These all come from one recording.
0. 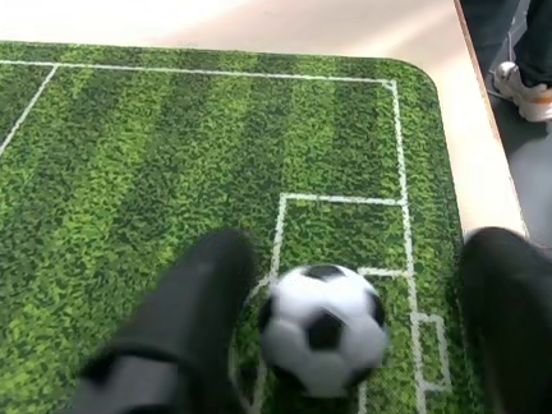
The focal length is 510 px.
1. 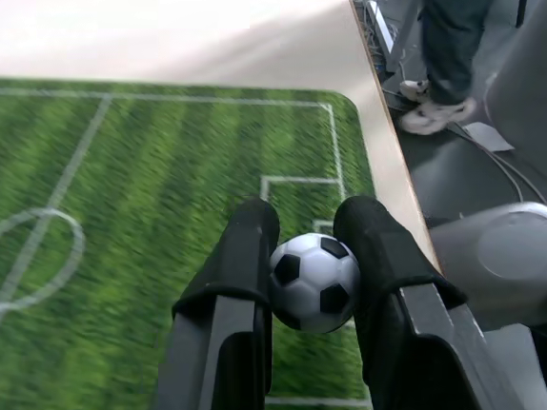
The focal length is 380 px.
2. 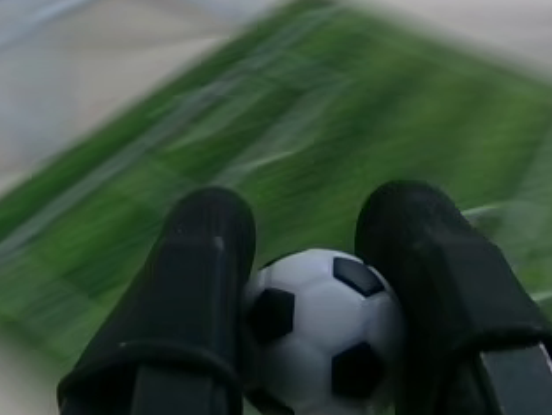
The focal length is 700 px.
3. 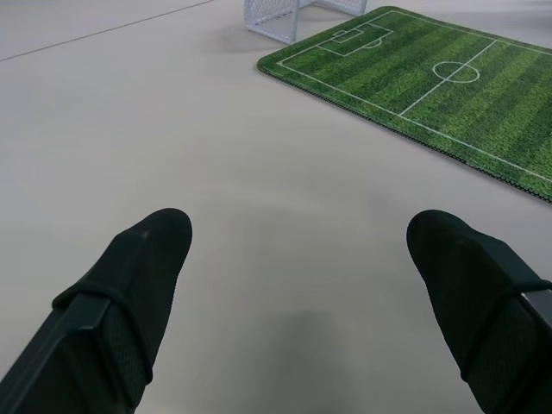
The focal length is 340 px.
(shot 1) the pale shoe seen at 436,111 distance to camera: 126.6 cm
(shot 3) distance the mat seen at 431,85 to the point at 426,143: 7.0 cm
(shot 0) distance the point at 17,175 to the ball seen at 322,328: 9.6 cm
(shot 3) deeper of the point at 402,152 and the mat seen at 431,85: the mat seen at 431,85
